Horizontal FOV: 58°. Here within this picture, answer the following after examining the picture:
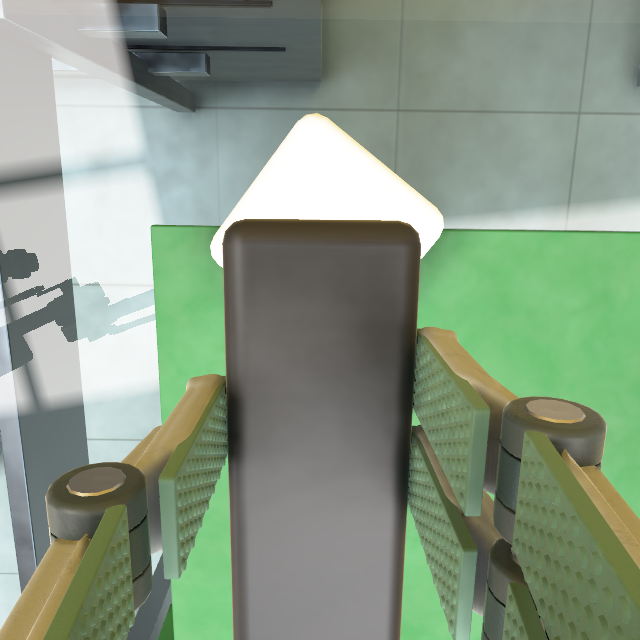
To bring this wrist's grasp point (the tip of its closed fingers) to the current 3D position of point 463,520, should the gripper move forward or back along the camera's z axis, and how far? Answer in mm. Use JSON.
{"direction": "back", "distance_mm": 31}

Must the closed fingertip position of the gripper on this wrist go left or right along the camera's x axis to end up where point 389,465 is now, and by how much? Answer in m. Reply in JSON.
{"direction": "right", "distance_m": 0.022}

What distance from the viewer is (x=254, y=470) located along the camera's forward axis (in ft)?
0.600

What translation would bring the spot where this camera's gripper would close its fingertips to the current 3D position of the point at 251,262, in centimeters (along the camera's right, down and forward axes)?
(-2.0, -5.4, -0.5)

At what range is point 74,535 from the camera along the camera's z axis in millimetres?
113

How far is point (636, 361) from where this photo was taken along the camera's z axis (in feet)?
1.551

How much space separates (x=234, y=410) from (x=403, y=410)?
53 mm

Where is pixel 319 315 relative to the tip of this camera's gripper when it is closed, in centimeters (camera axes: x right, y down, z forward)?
(0.0, -3.8, -0.1)

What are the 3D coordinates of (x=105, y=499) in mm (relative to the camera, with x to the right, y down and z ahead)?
(-43, 36, 115)

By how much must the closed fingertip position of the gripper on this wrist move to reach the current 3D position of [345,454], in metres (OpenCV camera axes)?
(0.008, 0.006, 0.010)

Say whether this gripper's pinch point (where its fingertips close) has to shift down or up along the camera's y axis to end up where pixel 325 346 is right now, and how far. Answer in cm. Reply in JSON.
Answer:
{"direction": "up", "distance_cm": 2.9}

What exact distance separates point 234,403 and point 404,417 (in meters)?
0.053

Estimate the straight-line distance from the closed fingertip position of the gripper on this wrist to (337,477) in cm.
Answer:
1.9

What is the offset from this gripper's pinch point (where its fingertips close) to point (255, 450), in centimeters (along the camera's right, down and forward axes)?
(-2.0, 0.4, 0.9)

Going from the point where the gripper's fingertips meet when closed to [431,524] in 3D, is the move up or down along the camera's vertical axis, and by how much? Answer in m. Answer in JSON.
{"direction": "down", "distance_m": 0.019}

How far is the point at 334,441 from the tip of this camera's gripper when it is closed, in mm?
10

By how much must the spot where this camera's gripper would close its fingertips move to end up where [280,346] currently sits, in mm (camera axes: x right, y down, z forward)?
(-12, -29, 1)

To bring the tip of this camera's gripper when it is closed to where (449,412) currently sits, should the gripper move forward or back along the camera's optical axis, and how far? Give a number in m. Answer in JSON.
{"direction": "back", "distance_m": 0.033}

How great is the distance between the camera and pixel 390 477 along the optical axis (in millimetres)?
184

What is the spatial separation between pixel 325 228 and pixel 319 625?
13.4 cm
